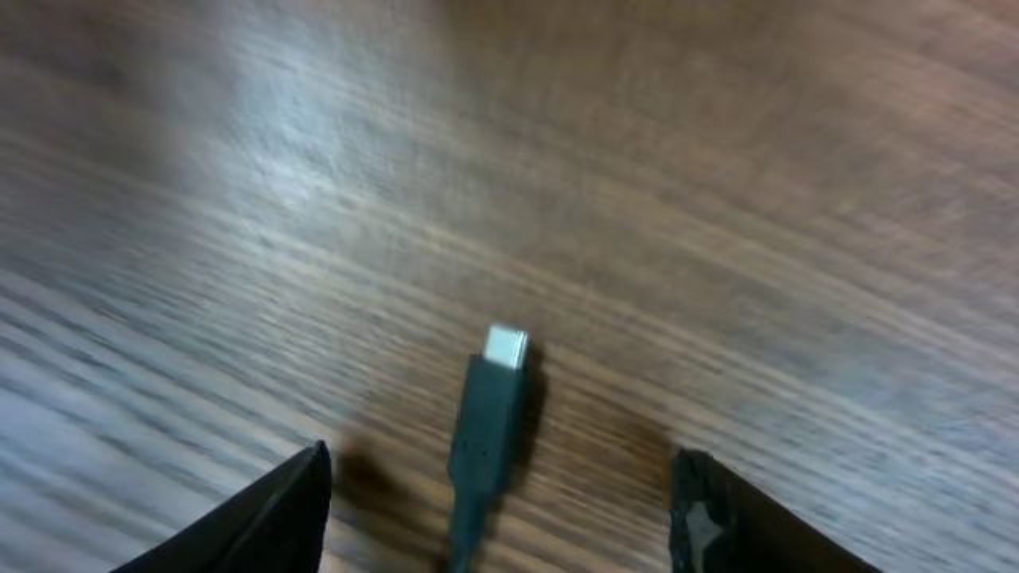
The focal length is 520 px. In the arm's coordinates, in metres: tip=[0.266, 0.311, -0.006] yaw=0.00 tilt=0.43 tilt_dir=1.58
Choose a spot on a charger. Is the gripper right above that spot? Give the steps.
Charger: pixel (483, 428)
Going straight down, the gripper lands at: (503, 475)
Offset right in the picture ≈ -0.004 m
Offset up in the picture ≈ 0.009 m
Picture right, in the arm's axes = (cos(yaw), sin(yaw)) = (cos(0.00), sin(0.00)) = (1.000, 0.000)
Picture up, in the arm's axes = (-sin(yaw), cos(yaw)) = (0.000, 1.000)
Move = offset right * picture right + offset up * picture up = -0.004 * (1.000, 0.000) + 0.009 * (0.000, 1.000) = (-0.004, 0.009) m
New position = tip + move = (0.266, 0.311) + (-0.004, 0.009) = (0.262, 0.320) m
Distance to move = sqrt((-0.004)^2 + 0.009^2) = 0.010 m
Lined up (within 0.02 m)? 0.010 < 0.02, so yes
